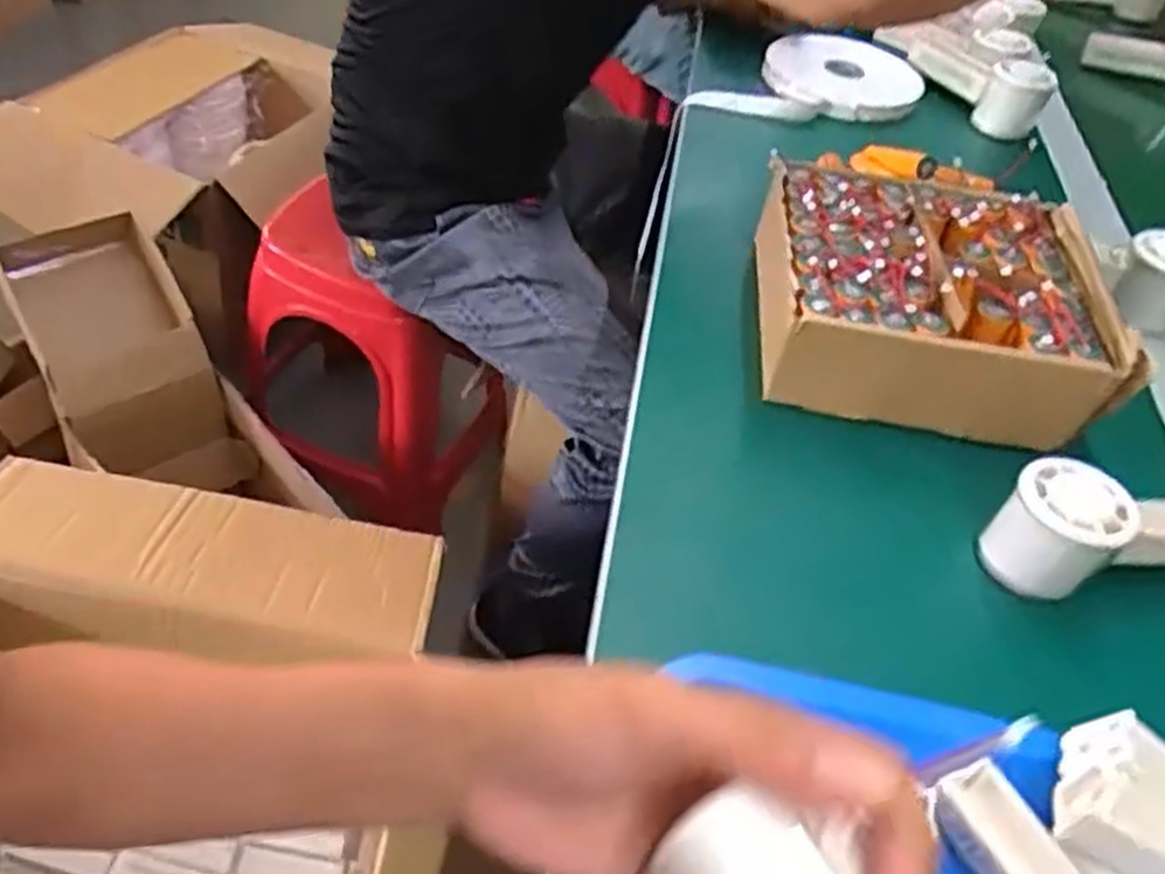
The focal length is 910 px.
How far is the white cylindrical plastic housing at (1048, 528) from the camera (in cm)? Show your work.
Edges: (1100, 469), (1018, 595)
Physical size ≈ 8.3 cm
Apparent size = sqrt((1100 - 1018)^2 + (595 - 469)^2) = 150 px
Distance = focal length * physical size / apparent size = 910 * 8.3 / 150 = 50.4 cm
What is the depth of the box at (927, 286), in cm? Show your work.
Edges: (755, 290), (1146, 356)
Physical size ≈ 27.4 cm
Apparent size = sqrt((1146 - 755)^2 + (356 - 290)^2) = 397 px
Distance = focal length * physical size / apparent size = 910 * 27.4 / 397 = 62.8 cm
